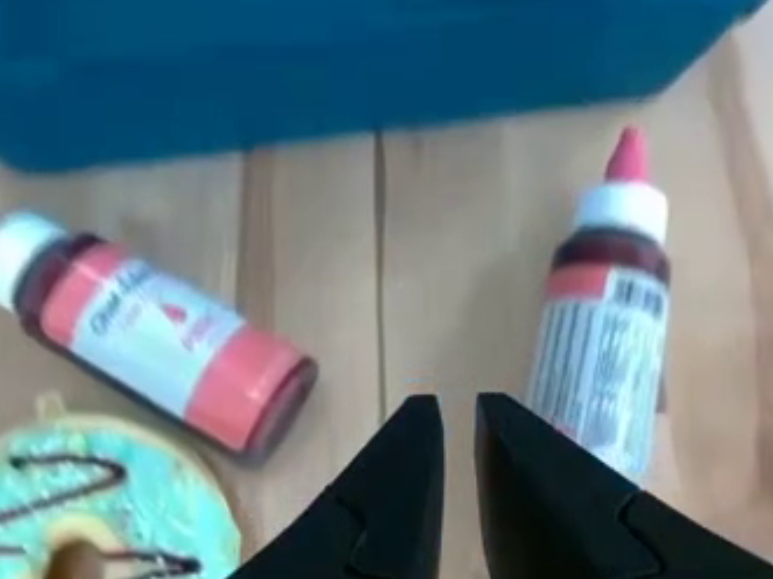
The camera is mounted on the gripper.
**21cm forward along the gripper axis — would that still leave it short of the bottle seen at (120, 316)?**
no

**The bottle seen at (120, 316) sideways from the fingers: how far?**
left by 8.3cm

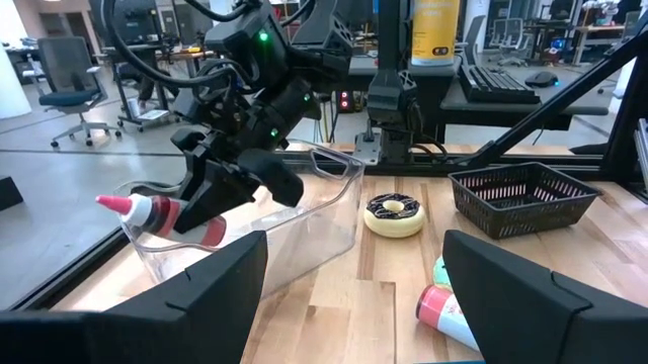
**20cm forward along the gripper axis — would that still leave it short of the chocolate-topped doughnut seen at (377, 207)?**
yes

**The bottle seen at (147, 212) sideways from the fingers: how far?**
left by 17.6cm

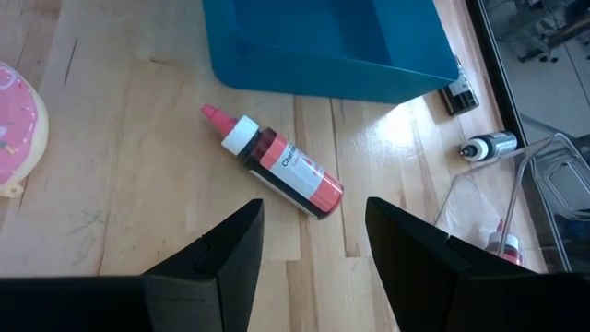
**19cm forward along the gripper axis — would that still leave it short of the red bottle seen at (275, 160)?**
no

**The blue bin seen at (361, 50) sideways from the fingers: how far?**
right by 6.8cm

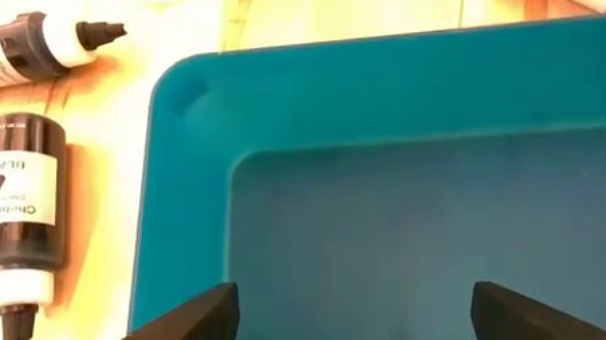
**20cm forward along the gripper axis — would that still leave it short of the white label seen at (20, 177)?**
no

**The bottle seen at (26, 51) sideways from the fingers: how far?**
left by 17.0cm

